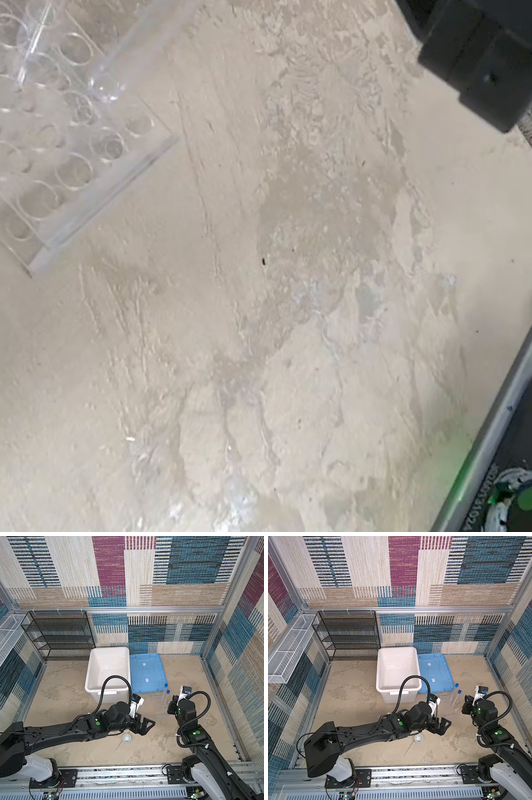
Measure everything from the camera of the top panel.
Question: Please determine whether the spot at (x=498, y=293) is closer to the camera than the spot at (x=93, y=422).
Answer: No.

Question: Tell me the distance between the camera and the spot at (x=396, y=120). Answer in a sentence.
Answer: The range from the camera to the spot at (x=396, y=120) is 41cm.

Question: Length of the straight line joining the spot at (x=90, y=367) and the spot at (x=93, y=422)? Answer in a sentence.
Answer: distance from the spot at (x=90, y=367) to the spot at (x=93, y=422) is roughly 2cm

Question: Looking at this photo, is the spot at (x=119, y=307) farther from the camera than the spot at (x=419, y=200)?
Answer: No.

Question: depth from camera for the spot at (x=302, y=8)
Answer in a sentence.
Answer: The distance from the camera to the spot at (x=302, y=8) is 40cm.

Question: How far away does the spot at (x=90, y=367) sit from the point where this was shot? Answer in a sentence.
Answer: In this image, the depth of the spot at (x=90, y=367) is roughly 26cm.

